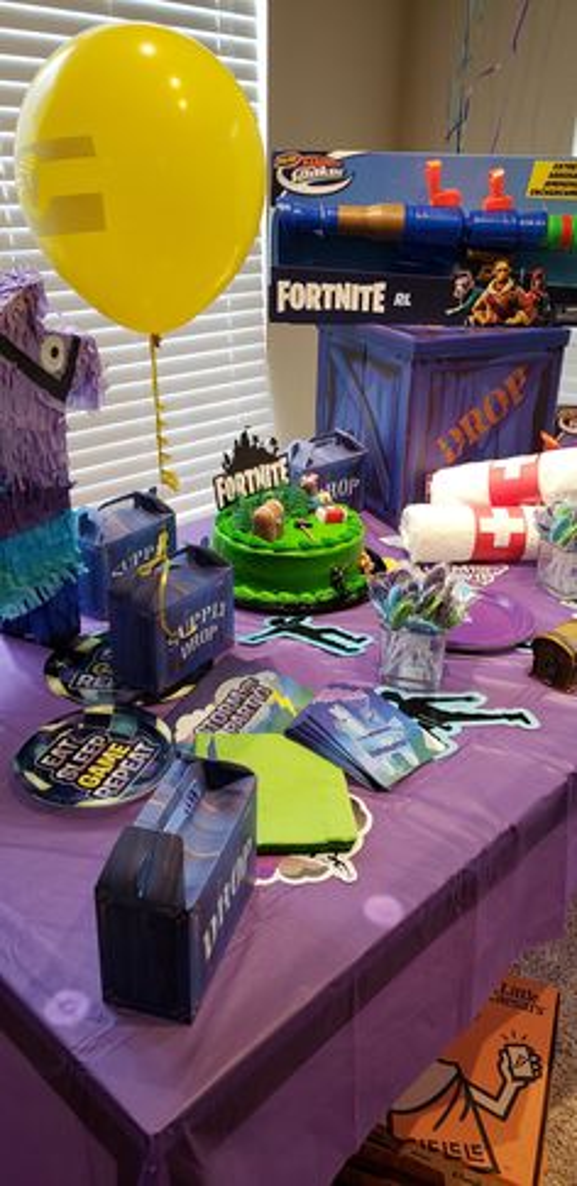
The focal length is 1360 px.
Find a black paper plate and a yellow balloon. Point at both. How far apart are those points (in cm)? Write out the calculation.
Black paper plate: pixel (96, 756), depth ≈ 128.7 cm
Yellow balloon: pixel (140, 172), depth ≈ 140.0 cm
Gap across the image ≈ 59.0 cm
Depth gap = 140.0 − 128.7 = 11.3 cm
Distance = √(gap across the image² + depth gap²) = √(59.0² + 11.3²) = 60.1 cm
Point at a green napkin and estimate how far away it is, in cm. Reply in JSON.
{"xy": [289, 791], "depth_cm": 123.1}
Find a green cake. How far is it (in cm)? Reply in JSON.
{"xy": [292, 553], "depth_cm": 158.3}
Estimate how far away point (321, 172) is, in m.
1.874
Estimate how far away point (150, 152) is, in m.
1.397
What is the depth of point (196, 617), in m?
1.415
